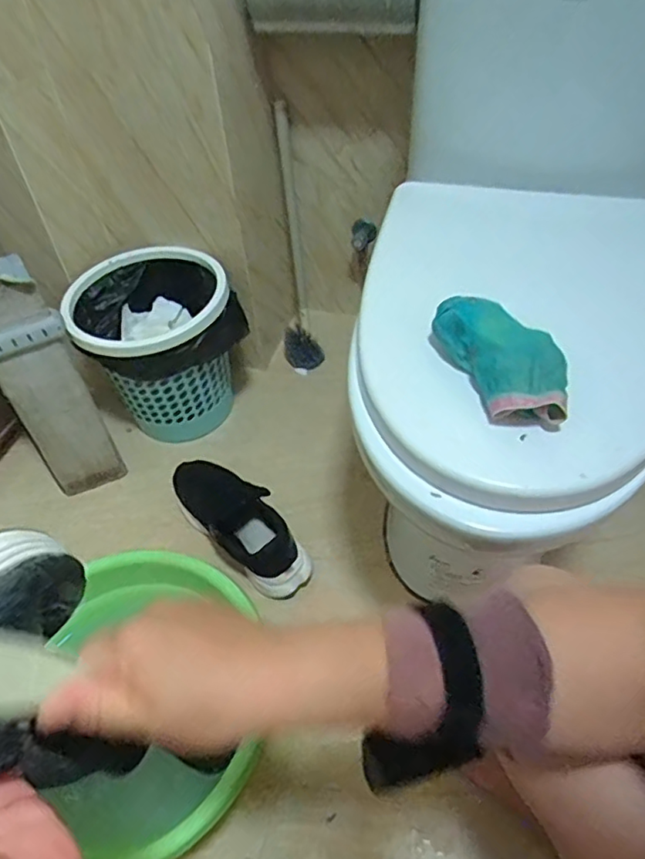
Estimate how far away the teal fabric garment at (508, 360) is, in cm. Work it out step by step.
Edge pixels: (457, 296), (556, 425)
Physical size ≈ 15.5 cm
Size in pixels = √((556 - 457)² + (425 - 296)²) = 163 px
Focal length ≈ 590 px
Distance = focal length × physical size / size in pixels = 590 × 15.5 / 163 = 56.1 cm
